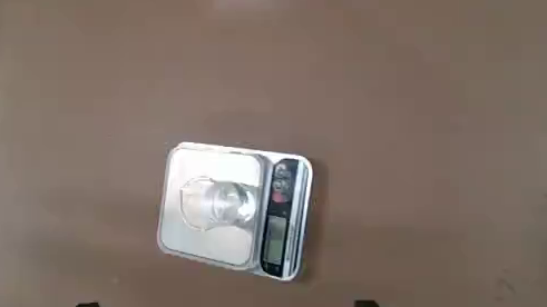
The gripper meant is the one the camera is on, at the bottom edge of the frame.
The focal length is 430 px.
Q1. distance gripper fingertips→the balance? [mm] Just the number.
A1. 366

